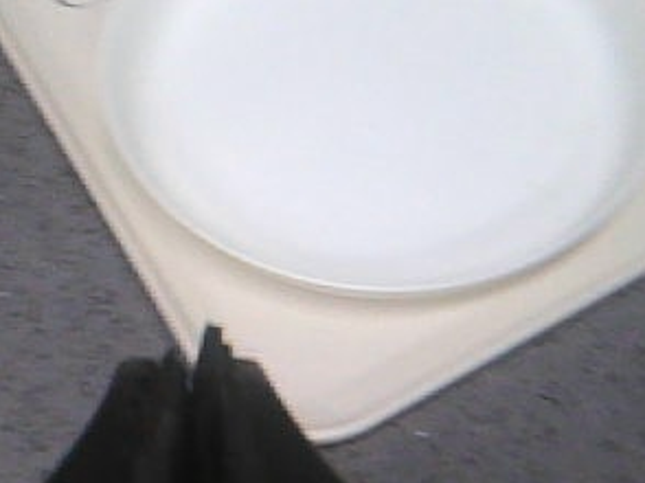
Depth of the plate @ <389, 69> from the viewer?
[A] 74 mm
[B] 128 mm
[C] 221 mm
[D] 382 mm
[D]
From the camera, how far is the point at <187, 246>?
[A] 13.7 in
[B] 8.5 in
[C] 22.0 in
[A]
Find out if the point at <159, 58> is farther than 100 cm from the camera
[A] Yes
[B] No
[B]
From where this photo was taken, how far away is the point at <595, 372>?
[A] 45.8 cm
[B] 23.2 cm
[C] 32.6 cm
[C]
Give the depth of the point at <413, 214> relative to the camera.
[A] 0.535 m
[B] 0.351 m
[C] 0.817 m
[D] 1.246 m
[B]
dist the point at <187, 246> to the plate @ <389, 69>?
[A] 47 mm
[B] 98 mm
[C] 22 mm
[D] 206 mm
[B]
